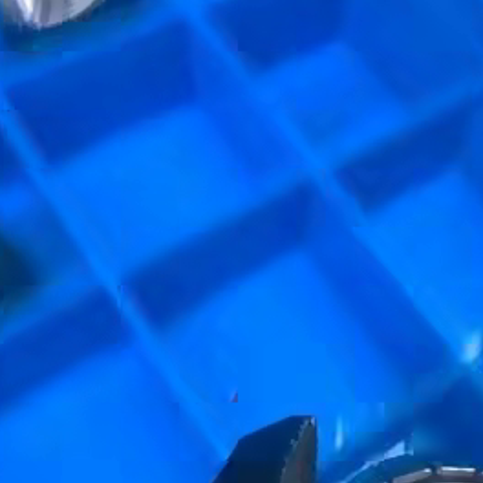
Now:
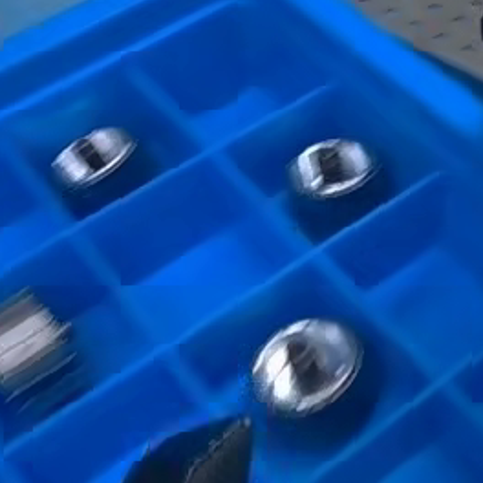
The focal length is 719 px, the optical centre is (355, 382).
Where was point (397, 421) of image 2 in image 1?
[136, 25]
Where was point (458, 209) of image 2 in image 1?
out of view
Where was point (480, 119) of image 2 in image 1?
out of view
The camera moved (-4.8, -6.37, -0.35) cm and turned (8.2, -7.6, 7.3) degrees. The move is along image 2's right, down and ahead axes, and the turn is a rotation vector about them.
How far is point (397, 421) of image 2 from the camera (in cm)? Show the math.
Match in image 1: (136, 25)
Lens distortion: too large to triangulate
Estimated depth: about 18.5 cm
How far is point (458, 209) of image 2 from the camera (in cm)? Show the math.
Match in image 1: out of view, so can't triangulate
Estimated depth: about 22.0 cm
